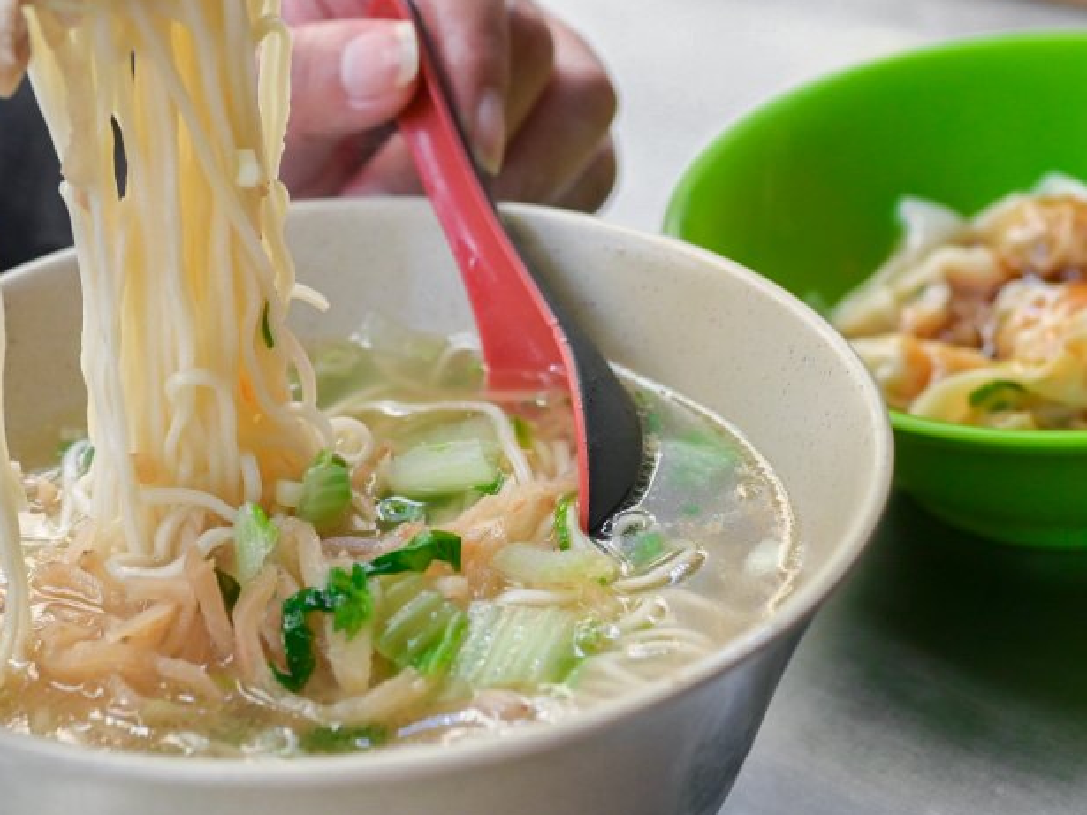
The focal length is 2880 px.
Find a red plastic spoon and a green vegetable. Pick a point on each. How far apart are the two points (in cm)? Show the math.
Red plastic spoon: pixel (516, 292), depth ~ 55.9 cm
Green vegetable: pixel (350, 600), depth ~ 48.7 cm
Gap in the image plane ~ 6.3 cm
Depth gap = 55.9 - 48.7 = 7.2 cm
Total distance = sqrt(gap in the image plane**2 + depth gap**2) = sqrt(6.3**2 + 7.2**2) = 9.6 cm
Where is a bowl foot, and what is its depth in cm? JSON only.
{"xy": [1071, 531], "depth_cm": 56.2}
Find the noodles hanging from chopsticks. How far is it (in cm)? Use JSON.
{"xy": [152, 225], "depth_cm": 51.0}
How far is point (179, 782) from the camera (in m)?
0.416
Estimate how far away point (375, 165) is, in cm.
63.1
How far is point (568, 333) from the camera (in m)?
0.547
